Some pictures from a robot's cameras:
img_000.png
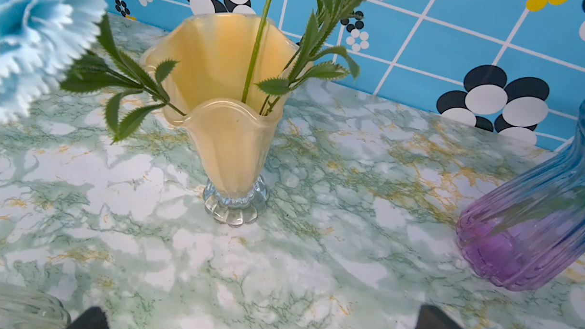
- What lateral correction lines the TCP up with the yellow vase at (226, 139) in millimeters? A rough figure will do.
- 25mm left
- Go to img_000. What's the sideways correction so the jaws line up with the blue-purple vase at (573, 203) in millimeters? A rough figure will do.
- 298mm right
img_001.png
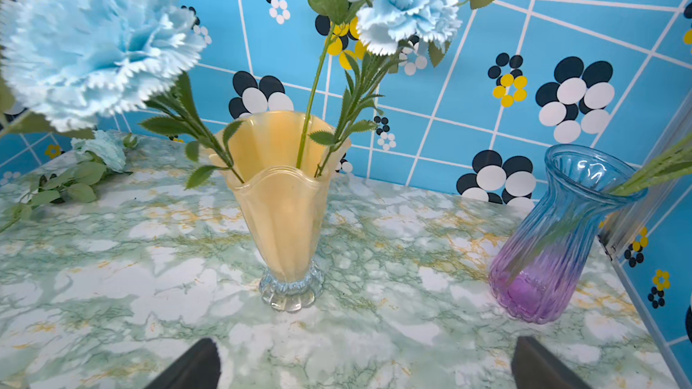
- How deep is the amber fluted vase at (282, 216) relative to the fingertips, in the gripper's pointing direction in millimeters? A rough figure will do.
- approximately 204mm
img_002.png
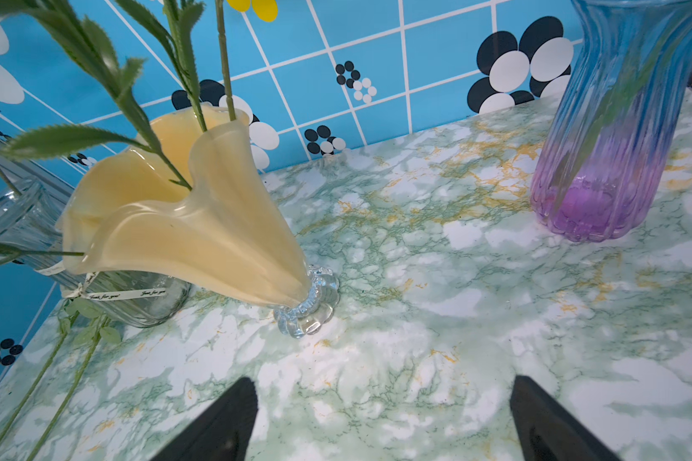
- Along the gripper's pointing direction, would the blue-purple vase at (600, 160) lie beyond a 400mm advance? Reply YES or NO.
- NO
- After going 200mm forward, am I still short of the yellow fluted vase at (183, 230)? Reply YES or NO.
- NO
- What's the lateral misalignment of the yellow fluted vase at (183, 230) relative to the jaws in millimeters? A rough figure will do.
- 127mm left
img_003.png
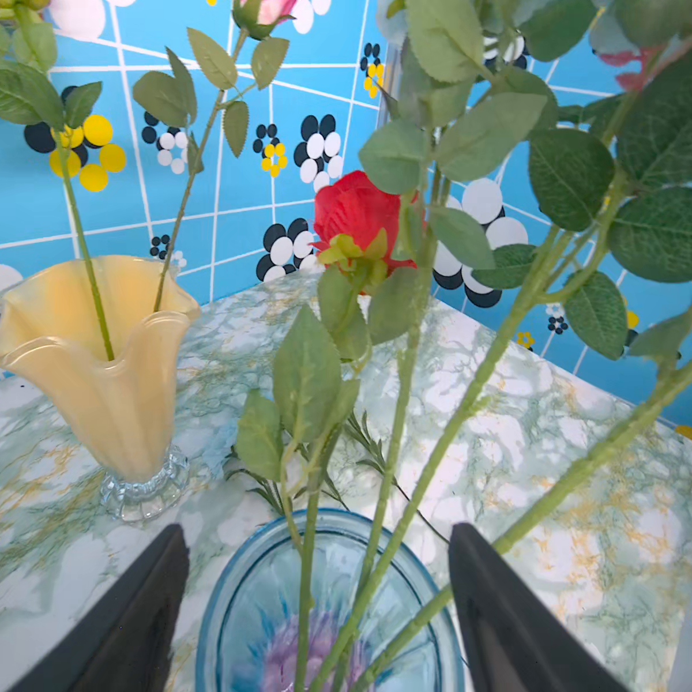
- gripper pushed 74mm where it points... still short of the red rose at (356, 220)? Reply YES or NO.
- YES
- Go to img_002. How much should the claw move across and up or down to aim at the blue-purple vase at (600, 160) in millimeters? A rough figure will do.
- 195mm right, 29mm up
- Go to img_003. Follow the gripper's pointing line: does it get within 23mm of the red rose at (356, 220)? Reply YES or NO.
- NO
